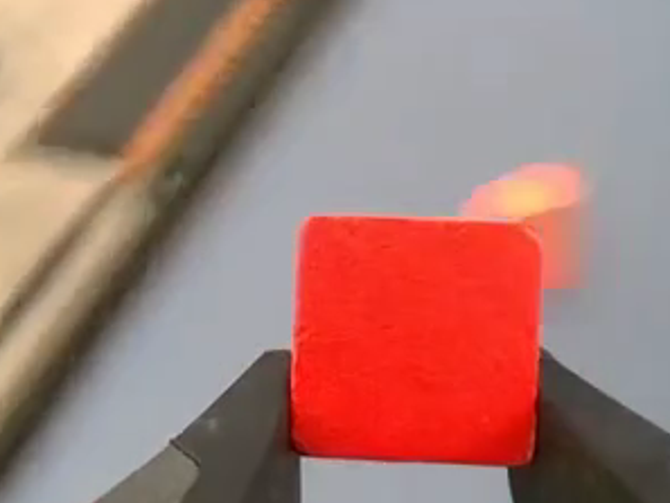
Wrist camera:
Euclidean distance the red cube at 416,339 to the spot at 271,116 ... 0.458 m.
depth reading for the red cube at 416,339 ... 0.087 m.
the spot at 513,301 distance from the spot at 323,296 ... 0.023 m.
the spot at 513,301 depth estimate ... 0.087 m.
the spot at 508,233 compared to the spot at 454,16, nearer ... The spot at 508,233.
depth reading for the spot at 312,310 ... 0.088 m.
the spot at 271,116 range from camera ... 0.529 m.
